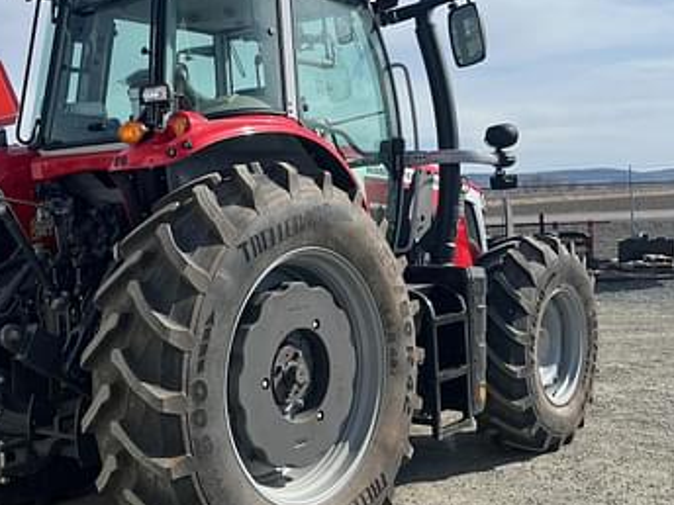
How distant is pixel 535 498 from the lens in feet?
16.9

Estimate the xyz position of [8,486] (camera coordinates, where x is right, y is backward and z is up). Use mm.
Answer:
(-1619, -4937, -1154)

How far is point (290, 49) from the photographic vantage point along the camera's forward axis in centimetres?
468

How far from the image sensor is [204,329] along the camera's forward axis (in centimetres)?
358

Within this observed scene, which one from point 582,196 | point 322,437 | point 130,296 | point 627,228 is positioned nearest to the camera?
point 130,296

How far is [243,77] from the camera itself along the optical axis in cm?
465

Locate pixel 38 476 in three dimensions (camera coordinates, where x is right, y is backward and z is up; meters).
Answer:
(-1.51, -5.06, -1.13)

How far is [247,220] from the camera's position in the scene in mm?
3760

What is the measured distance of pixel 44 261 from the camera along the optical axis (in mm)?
4484

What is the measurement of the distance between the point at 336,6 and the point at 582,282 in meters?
2.56

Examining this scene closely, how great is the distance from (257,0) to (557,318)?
123 inches

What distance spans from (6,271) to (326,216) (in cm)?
169

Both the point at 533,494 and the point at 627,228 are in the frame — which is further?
the point at 627,228

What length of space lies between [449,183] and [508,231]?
202cm

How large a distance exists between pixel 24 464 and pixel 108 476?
4.33ft

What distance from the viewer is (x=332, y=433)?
433 centimetres

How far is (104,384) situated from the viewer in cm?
355

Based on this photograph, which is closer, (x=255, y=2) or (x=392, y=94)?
(x=255, y=2)

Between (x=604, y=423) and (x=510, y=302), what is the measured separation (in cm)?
151

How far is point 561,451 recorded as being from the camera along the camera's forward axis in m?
6.14

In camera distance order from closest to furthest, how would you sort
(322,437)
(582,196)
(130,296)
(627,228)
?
1. (130,296)
2. (322,437)
3. (627,228)
4. (582,196)

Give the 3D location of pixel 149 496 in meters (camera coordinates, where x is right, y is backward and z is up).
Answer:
(-0.67, -3.57, -0.87)
